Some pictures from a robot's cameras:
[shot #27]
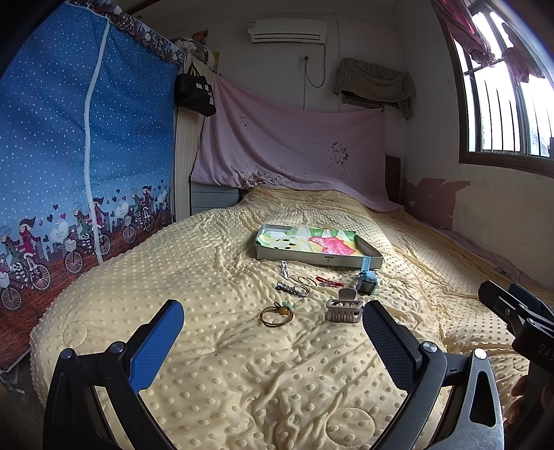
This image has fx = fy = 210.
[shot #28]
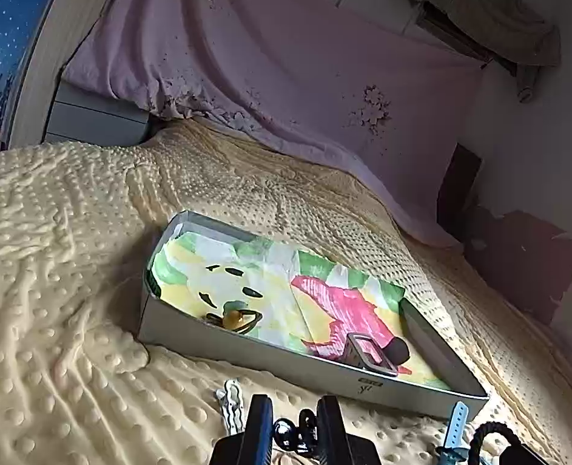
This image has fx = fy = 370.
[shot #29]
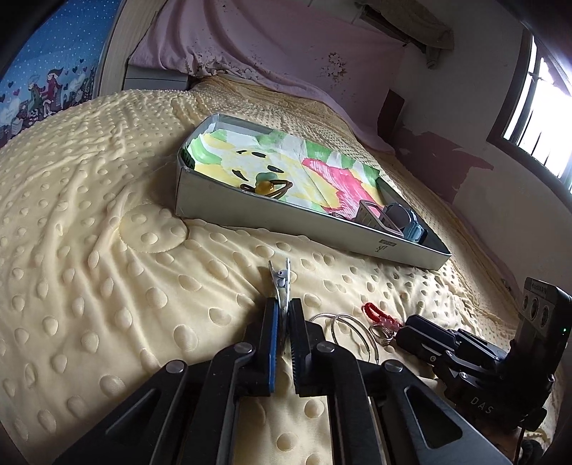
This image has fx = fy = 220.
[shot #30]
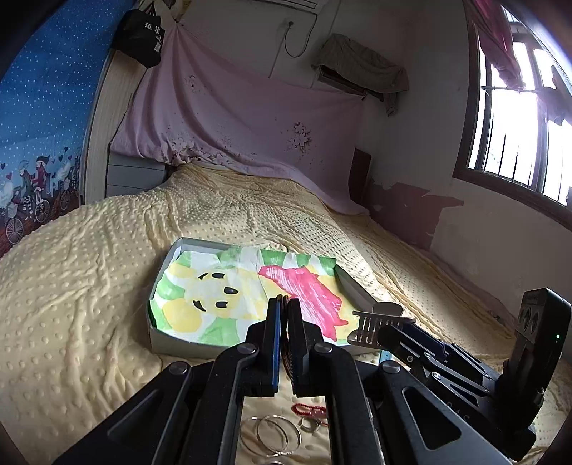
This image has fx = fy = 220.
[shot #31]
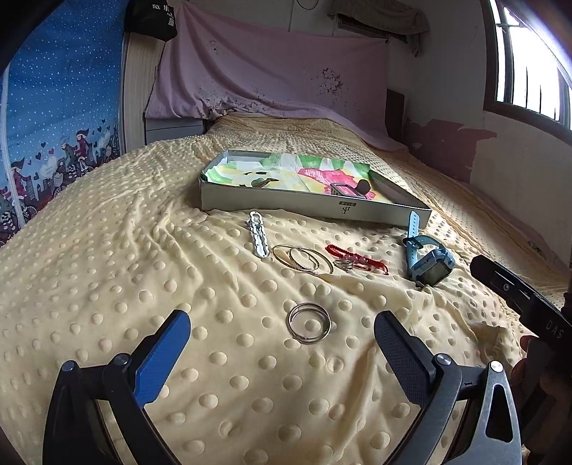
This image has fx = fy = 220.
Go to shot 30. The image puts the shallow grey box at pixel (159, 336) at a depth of 0.17 m.
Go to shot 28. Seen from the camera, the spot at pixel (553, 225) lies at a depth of 1.20 m.
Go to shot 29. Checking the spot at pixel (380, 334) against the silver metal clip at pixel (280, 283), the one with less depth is the silver metal clip at pixel (280, 283).
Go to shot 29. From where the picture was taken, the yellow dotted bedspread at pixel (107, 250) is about 0.09 m away.
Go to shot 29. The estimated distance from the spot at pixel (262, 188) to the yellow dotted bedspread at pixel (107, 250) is 0.14 m.
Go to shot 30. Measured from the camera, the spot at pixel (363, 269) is 0.59 m away.
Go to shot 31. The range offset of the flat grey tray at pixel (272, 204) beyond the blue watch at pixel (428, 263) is 0.07 m.
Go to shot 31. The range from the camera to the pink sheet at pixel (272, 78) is 1.31 m.
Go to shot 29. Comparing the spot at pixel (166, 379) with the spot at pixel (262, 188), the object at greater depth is the spot at pixel (262, 188).
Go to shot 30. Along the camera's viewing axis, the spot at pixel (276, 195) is 1.08 m out.
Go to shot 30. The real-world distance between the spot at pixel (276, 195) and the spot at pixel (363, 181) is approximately 1.00 m.
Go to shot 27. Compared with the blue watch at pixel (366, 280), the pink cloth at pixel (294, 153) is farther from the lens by 1.38 m.
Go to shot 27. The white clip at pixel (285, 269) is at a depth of 0.47 m.
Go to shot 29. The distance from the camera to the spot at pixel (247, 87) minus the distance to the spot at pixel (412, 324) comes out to 0.77 m.
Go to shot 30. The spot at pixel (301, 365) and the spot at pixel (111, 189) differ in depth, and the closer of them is the spot at pixel (301, 365).
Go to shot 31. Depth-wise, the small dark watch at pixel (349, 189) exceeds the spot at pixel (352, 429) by 0.23 m.
